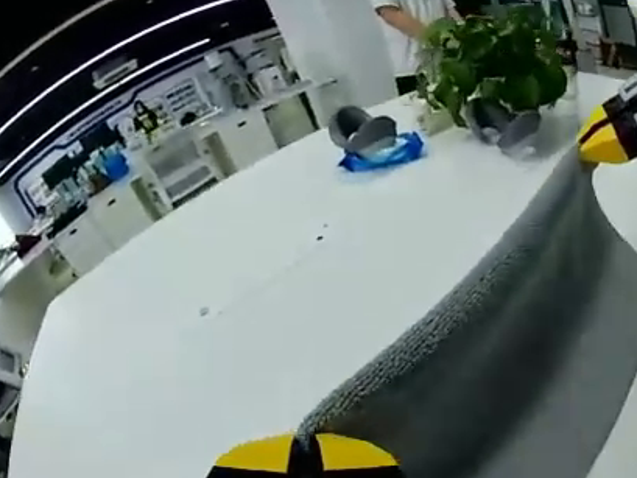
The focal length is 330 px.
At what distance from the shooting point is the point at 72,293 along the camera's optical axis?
29.37 inches

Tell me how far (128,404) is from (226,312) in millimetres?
185

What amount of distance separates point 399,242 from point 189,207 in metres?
0.67

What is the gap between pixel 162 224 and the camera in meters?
0.86

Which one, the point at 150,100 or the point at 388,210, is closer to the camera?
the point at 388,210

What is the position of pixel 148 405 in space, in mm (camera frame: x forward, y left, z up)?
(318, 205, -191)

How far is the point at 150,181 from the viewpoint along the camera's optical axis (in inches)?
95.16

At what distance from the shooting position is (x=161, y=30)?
478.8cm

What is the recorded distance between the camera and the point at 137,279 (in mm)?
623

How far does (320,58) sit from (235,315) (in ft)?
11.25

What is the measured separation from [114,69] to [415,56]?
5.96 metres

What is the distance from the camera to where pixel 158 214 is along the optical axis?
2.51 metres

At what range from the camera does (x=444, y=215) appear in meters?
0.44

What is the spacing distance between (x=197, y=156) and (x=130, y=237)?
839 millimetres

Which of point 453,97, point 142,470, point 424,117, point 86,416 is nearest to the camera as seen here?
point 142,470

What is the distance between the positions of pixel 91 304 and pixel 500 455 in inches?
31.68

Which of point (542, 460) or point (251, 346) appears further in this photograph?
point (251, 346)

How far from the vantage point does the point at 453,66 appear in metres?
0.58

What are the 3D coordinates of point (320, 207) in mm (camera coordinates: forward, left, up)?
(581, -3, 55)

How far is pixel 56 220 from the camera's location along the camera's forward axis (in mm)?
2143

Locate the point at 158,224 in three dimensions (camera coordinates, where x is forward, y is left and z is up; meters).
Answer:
(0.880, 0.463, 0.052)

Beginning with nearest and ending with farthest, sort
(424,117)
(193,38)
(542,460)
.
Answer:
(542,460), (424,117), (193,38)

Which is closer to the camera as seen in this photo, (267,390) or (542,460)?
(542,460)
